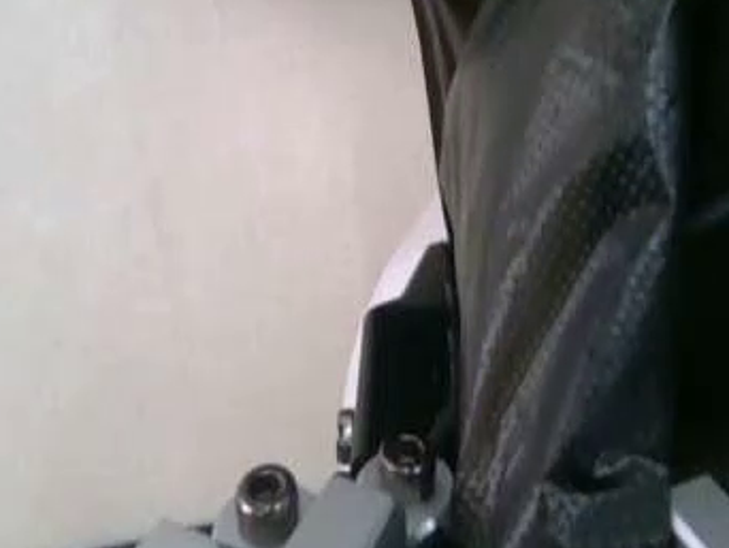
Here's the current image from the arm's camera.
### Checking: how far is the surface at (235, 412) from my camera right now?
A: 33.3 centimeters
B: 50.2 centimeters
B

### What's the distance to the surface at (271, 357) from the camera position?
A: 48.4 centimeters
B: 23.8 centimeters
A

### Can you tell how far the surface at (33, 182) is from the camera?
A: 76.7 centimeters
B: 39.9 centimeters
B

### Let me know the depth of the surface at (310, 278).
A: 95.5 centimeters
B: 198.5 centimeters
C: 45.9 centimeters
C

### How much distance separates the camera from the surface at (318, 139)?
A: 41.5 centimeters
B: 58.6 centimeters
A

